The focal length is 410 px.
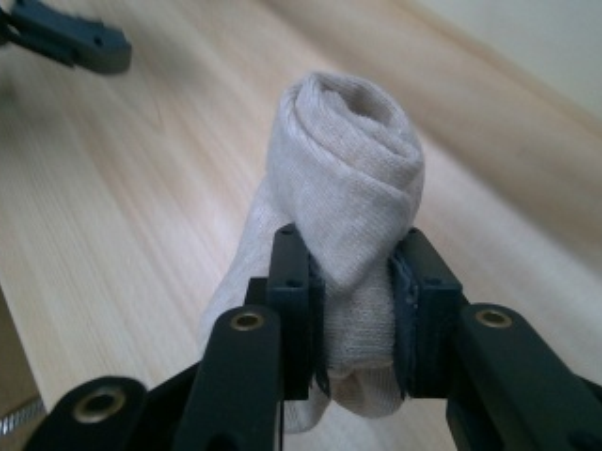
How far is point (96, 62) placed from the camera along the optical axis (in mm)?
165

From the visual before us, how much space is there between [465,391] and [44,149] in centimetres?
26.9

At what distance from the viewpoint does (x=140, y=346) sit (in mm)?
189

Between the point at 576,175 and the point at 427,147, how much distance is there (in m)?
0.055

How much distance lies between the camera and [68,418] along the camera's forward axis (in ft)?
0.175

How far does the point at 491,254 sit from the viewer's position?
0.150 meters

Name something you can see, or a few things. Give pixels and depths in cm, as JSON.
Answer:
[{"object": "rolled beige sock", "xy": [348, 141], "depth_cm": 8.5}]

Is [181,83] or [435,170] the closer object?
[435,170]

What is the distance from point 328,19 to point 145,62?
0.111 meters

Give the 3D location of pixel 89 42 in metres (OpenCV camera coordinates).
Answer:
(-0.081, -0.070, 0.157)

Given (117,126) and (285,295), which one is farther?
(117,126)

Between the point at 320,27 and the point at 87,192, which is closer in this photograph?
the point at 320,27

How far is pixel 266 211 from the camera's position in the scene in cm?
10.5

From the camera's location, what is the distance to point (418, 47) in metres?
0.184

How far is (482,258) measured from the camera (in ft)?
0.496

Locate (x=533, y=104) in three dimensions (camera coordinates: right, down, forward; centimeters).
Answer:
(9.3, -4.8, 16.0)

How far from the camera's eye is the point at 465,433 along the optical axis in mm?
67

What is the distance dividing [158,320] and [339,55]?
0.499 feet
